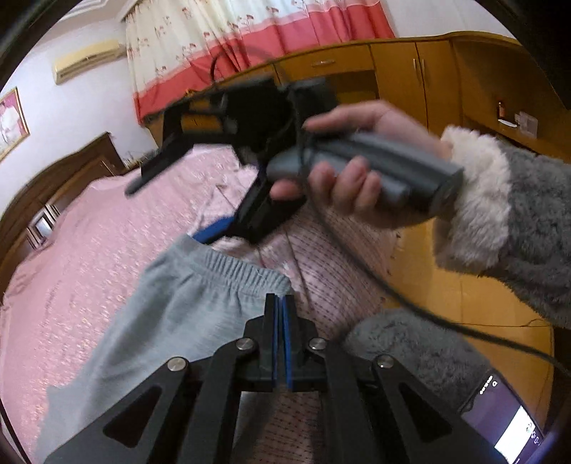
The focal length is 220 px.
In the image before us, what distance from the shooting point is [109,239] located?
38.2 centimetres

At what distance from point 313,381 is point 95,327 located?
0.962 feet

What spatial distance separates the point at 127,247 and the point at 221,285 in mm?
263

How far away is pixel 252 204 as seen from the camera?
0.190 metres

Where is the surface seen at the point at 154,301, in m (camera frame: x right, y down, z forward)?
(-0.104, 0.050, 0.164)

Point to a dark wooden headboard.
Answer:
(54, 186)

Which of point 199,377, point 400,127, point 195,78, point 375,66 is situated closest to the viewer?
point 199,377

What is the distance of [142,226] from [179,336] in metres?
0.283

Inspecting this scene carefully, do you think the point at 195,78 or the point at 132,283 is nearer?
the point at 132,283

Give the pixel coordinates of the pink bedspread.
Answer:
[82, 250]

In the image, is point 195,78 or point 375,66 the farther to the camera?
point 195,78

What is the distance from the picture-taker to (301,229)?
20.6cm

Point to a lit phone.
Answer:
[507,418]

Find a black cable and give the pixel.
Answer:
[393, 293]

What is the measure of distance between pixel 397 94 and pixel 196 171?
1.198 metres

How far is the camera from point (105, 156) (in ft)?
5.112

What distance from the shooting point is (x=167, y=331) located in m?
0.154

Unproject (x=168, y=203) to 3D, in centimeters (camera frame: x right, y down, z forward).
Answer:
(-20.1, -7.4, 37.4)

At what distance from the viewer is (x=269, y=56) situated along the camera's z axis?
119.8cm

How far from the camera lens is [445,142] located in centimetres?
12.0

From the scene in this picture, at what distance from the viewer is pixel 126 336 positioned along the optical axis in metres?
0.141
